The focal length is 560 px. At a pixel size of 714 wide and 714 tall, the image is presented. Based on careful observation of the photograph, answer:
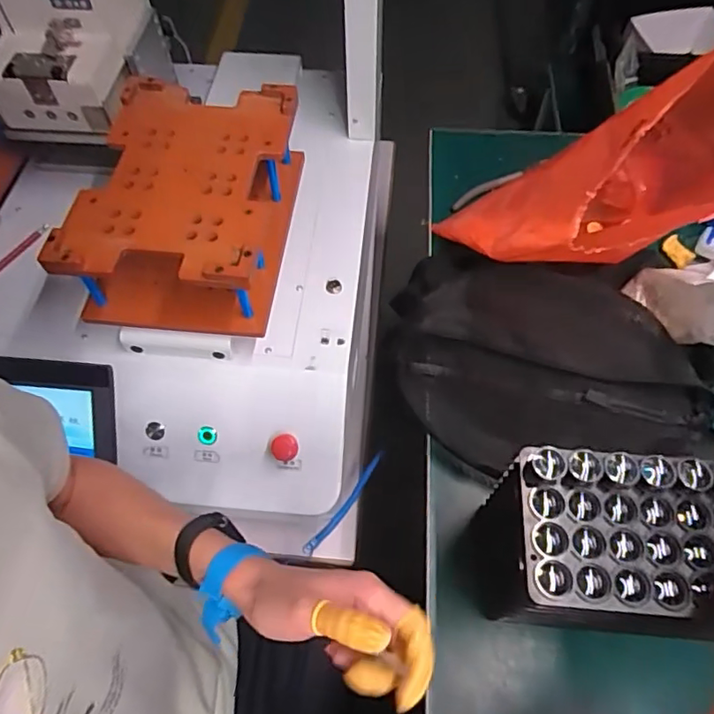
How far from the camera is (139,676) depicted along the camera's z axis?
385mm

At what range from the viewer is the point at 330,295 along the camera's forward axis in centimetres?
64.7

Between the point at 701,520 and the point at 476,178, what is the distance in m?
0.481

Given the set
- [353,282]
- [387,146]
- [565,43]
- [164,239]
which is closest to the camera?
[164,239]

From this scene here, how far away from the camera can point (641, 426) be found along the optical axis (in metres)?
0.510

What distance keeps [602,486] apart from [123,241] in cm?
45.2

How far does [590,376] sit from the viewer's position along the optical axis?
536 millimetres

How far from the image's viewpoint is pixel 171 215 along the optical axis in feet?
1.750

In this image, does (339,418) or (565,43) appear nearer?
(339,418)

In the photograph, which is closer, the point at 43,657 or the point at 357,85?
the point at 43,657

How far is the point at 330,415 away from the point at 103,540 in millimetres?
254

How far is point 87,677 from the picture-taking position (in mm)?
322

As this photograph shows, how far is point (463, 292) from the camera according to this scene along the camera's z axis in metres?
0.573

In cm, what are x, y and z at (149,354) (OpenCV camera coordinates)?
(-22.5, -0.2, 60.5)

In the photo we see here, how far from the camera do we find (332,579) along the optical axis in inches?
14.61

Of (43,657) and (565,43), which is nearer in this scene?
(43,657)

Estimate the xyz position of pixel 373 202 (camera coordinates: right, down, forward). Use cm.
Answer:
(3.0, -28.0, 101.0)

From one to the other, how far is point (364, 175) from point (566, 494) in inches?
20.92

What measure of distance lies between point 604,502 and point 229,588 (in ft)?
0.864

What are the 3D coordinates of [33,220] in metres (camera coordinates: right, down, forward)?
(-0.412, -0.174, 0.709)

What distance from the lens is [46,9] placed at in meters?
0.594

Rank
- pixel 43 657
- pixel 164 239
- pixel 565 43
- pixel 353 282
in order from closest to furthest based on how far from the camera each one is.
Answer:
pixel 43 657, pixel 164 239, pixel 353 282, pixel 565 43

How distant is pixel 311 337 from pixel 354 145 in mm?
326
